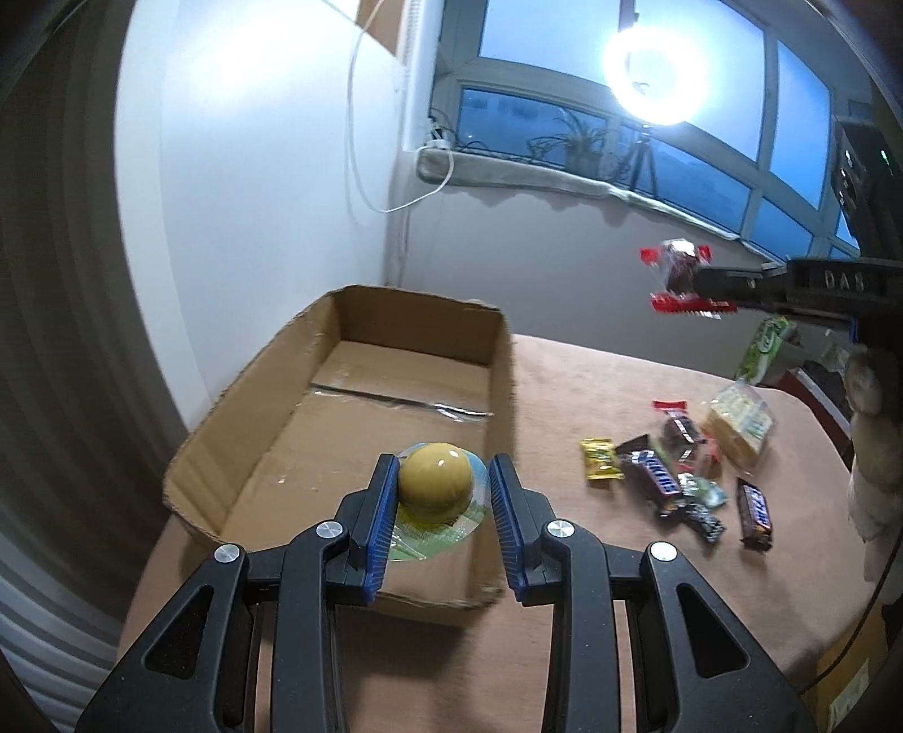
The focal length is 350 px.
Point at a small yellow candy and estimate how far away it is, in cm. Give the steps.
Location: (434, 477)
Edge pixels: (435, 442), (435, 523)
Size in the image = 523 - 442 = 81 px
Real size ≈ 2.7 cm
Depth = focal length · real size / size in the image = 350 · 2.7 / 81 = 11.7 cm
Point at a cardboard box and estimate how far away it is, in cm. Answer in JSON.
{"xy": [359, 378], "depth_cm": 29.9}
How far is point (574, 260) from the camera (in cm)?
73.0
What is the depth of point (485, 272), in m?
0.78
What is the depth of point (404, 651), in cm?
13.4
